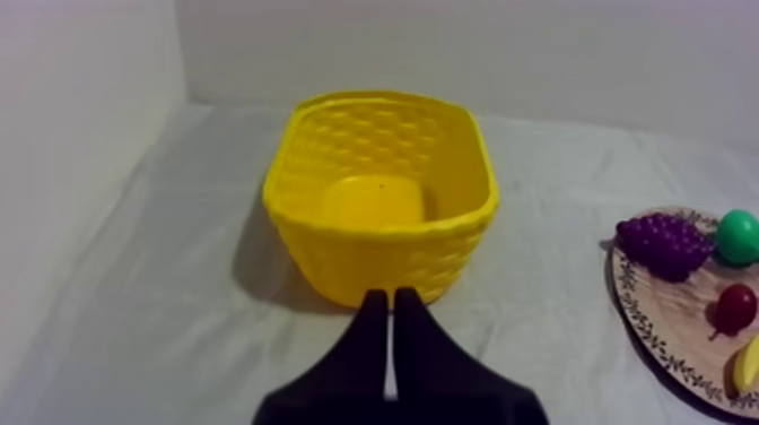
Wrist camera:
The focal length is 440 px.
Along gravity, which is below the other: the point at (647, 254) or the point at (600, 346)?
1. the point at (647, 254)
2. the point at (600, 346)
2
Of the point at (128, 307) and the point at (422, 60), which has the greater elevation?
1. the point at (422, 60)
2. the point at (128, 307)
1
